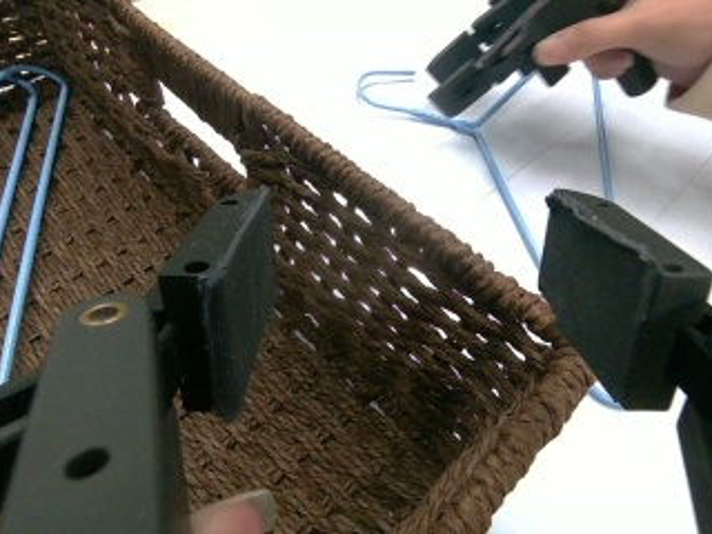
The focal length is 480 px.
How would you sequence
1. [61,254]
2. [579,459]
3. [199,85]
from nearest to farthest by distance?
1. [199,85]
2. [579,459]
3. [61,254]

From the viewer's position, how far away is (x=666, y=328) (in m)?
0.077

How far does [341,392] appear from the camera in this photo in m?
0.229

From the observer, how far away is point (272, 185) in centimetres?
19.9

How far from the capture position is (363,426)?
0.724 ft

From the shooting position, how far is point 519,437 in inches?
4.11

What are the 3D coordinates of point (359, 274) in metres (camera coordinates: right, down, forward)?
(0.001, 0.003, 0.181)

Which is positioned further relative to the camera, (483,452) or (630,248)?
(483,452)

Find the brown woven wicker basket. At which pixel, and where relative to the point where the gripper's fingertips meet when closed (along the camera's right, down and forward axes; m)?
(441, 301), offset (0.018, 0.016, 0.046)

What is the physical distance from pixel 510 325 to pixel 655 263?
6.2 centimetres

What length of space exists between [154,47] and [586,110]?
33.6 cm

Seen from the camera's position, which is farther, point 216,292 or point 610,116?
point 610,116

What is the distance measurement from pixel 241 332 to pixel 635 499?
214 mm

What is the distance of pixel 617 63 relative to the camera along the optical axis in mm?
294

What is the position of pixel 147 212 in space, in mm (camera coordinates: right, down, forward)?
(-121, -32, 286)

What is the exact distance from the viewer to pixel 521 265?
290 millimetres

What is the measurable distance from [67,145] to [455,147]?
25.8cm

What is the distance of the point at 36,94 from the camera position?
332mm
